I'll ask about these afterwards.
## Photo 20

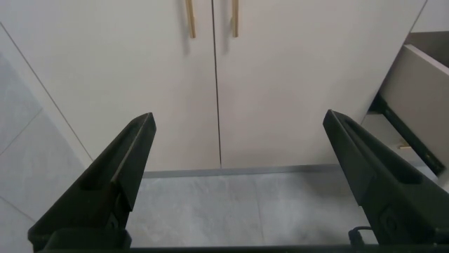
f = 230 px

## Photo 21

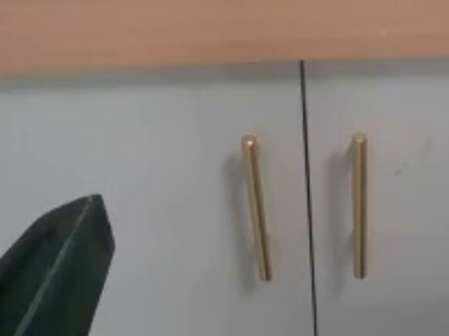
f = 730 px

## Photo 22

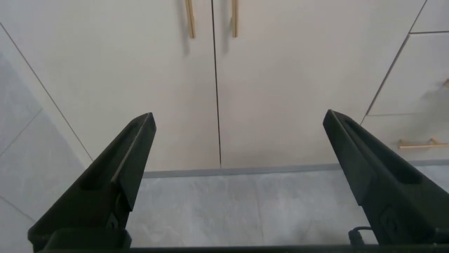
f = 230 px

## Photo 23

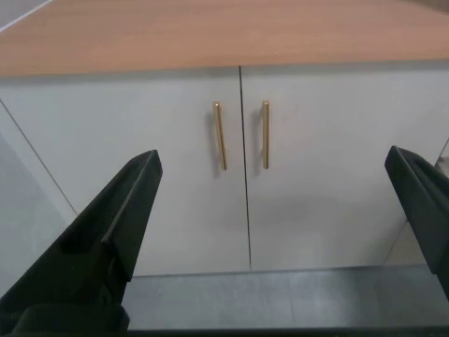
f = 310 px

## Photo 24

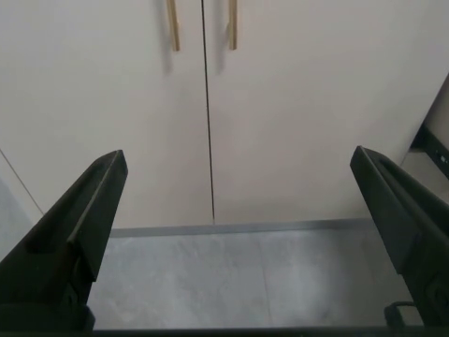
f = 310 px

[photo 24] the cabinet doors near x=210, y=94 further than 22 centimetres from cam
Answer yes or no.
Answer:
yes
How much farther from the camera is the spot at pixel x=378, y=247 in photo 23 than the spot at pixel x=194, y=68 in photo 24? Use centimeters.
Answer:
35.8 centimetres
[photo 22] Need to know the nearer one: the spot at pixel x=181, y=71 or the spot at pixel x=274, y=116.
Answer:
the spot at pixel x=181, y=71
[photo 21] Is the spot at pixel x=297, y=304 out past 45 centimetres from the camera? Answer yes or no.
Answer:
yes
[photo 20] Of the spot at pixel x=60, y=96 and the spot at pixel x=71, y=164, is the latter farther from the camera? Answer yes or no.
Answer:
yes
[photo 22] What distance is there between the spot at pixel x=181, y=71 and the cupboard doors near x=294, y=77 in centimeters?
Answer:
around 25.7 centimetres
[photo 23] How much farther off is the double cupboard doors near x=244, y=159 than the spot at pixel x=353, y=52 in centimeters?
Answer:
around 17.2 centimetres
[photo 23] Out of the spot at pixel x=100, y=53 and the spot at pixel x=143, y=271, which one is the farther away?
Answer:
the spot at pixel x=143, y=271
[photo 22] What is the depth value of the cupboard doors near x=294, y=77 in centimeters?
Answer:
around 52.3 centimetres
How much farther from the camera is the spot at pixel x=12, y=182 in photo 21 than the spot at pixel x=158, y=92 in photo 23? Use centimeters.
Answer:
8.5 centimetres
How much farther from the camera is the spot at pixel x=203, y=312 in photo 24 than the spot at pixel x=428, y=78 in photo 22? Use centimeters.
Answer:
16.1 centimetres
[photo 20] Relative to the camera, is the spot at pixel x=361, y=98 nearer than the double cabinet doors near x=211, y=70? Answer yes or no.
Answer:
no
